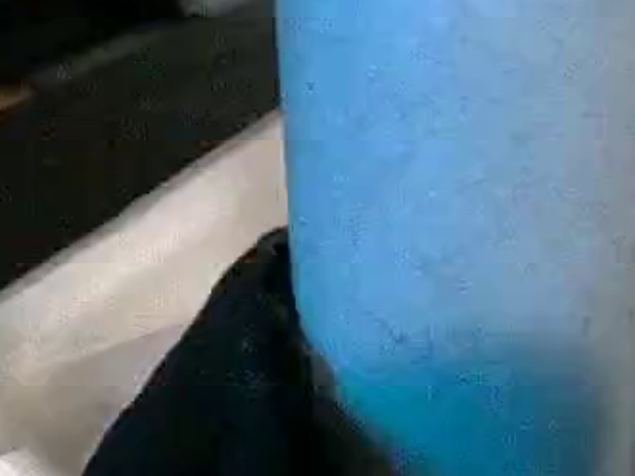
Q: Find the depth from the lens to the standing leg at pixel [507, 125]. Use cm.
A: 6.3 centimeters
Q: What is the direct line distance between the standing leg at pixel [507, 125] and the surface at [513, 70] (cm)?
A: 0.5 centimeters
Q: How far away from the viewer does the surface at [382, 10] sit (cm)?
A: 6.3 centimeters
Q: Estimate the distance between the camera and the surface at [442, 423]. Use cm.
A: 7.5 centimeters
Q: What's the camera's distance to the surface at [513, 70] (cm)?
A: 6.1 centimeters
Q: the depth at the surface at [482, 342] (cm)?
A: 7.1 centimeters
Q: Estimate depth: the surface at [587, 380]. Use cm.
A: 7.3 centimeters
